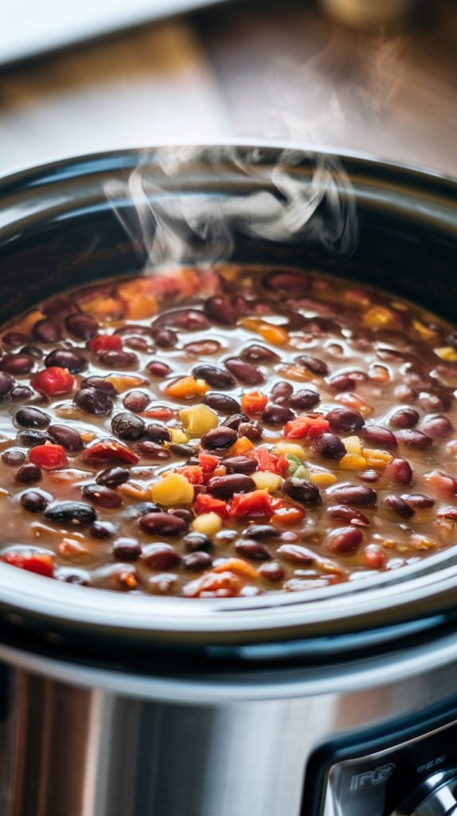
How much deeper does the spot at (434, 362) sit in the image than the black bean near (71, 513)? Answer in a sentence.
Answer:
That's about 3.6 inches.
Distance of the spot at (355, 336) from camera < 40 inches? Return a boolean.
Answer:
true
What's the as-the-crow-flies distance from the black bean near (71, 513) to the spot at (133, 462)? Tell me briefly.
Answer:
Roughly 1.3 inches.
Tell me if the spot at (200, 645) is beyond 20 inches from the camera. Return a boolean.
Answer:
false
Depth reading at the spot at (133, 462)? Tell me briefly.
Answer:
Depth: 16.8 inches.
